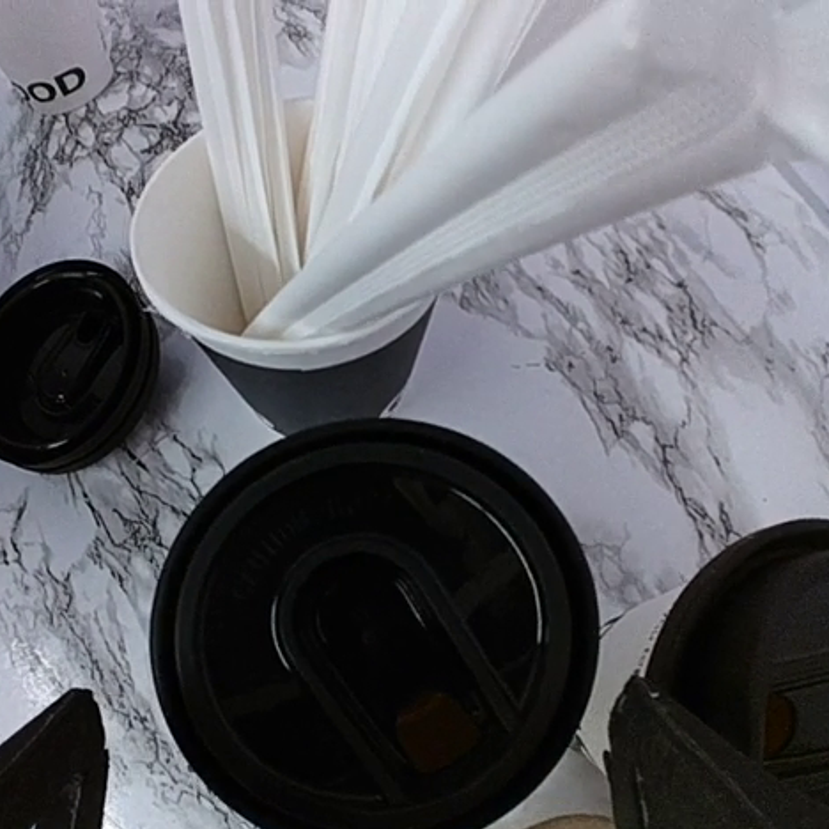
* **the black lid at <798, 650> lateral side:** right
